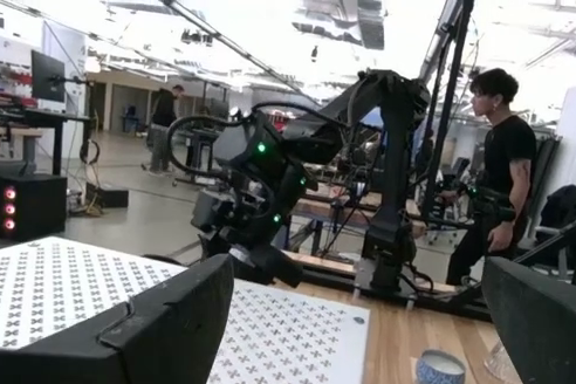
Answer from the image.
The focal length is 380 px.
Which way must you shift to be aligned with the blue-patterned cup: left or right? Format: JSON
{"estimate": "right"}

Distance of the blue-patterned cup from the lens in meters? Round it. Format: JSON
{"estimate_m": 0.48}

